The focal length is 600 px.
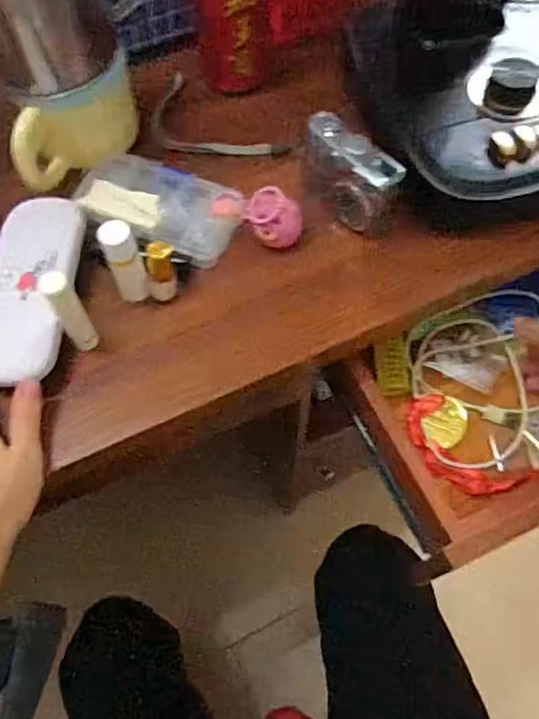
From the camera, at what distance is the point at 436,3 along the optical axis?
506 millimetres

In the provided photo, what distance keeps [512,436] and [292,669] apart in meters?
0.70

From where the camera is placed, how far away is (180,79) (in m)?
0.56

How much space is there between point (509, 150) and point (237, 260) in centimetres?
21.7

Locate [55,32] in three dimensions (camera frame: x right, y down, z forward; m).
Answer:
(-0.153, -0.233, 0.431)

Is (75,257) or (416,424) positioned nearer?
(75,257)

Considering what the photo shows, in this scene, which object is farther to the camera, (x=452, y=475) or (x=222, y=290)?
(x=452, y=475)

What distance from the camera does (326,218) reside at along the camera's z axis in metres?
0.48

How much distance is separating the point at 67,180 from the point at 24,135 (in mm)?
48

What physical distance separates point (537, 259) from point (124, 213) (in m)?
0.33

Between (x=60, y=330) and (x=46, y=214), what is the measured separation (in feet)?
0.31

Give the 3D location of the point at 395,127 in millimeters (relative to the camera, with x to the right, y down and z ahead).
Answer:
(112, -206, 542)

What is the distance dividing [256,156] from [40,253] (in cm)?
20.2

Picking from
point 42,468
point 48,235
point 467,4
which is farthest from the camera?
point 467,4

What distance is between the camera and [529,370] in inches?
22.01

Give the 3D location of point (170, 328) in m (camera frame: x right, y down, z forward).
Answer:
(-0.078, -0.024, 0.464)

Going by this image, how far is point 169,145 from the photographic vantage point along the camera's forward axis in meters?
0.52

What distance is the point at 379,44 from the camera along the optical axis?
522mm

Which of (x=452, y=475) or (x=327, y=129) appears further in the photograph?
(x=452, y=475)

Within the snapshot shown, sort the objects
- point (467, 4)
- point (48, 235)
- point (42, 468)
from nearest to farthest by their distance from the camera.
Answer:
1. point (42, 468)
2. point (48, 235)
3. point (467, 4)

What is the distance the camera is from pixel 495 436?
53.8cm

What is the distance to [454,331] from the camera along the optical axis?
1.883ft

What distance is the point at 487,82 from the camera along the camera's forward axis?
1.571 ft
